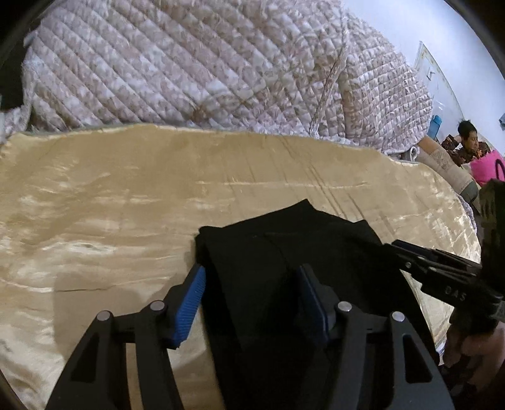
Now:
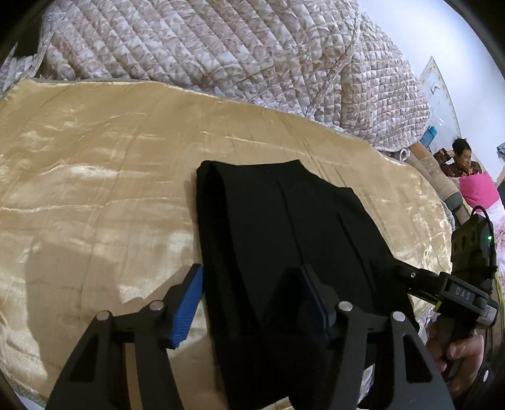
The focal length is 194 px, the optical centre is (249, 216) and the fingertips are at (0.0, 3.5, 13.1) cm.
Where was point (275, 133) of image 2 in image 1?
[278, 165]
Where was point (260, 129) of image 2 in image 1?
[261, 163]
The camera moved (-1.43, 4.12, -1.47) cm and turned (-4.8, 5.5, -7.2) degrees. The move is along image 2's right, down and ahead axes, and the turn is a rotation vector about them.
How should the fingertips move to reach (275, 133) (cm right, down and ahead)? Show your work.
In image 1: (278, 165)
Lens distortion: too large to triangulate
Depth ≈ 29.9 cm
Right of the camera ≈ 4.3 cm
Down from the camera ≈ -13.6 cm
Offset = (right, down, depth) − fingertips = (4.3, -13.6, 29.9) − (0.0, 3.5, 13.1) = (4.3, -17.1, 16.8) cm
Is that point where the fingertips would close? no
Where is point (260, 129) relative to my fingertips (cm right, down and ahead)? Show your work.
In image 1: (261, 163)
Lens distortion: too large to triangulate
Depth ≈ 29.2 cm
Right of the camera ≈ 1.8 cm
Down from the camera ≈ -14.1 cm
Offset = (right, down, depth) − fingertips = (1.8, -14.1, 29.2) − (0.0, 3.5, 13.1) = (1.8, -17.6, 16.1) cm
Is that point where the fingertips would close? no
